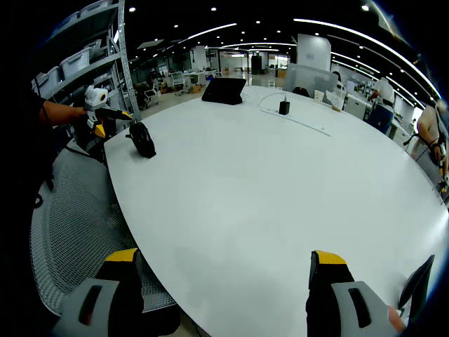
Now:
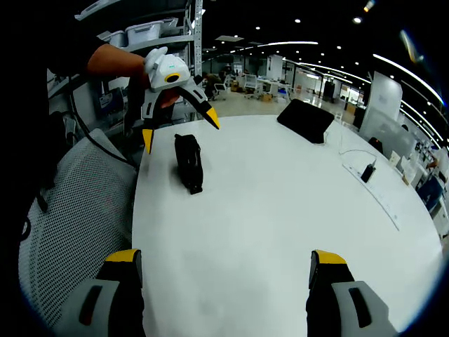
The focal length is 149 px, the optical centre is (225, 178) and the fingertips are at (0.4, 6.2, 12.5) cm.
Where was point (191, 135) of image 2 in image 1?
[139, 122]
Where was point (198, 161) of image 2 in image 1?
[148, 136]
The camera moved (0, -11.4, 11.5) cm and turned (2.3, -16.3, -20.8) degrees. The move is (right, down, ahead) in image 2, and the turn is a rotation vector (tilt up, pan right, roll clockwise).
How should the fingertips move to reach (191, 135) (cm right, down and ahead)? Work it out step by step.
Match in image 1: (139, 122)
Lens distortion: too large to triangulate
Depth ≈ 28.2 cm
Right of the camera ≈ -6.9 cm
Down from the camera ≈ -8.5 cm
Offset = (right, down, depth) − fingertips = (-6.9, -8.5, 28.2) − (0.4, 6.2, 12.5) = (-7.3, -14.7, 15.7) cm
Between the fingers? no
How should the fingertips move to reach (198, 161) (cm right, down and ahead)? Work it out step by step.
Match in image 1: (148, 136)
Lens distortion: too large to triangulate
Depth ≈ 27.1 cm
Right of the camera = (x − centre x) × depth / focal length = (198 − 225) × 27.1 / 149 = -4.9 cm
Down from the camera = (y − centre y) × depth / focal length = (161 − 178) × 27.1 / 149 = -3.1 cm
Offset = (right, down, depth) − fingertips = (-4.9, -3.1, 27.1) − (0.4, 6.2, 12.5) = (-5.3, -9.3, 14.6) cm
Between the fingers? no
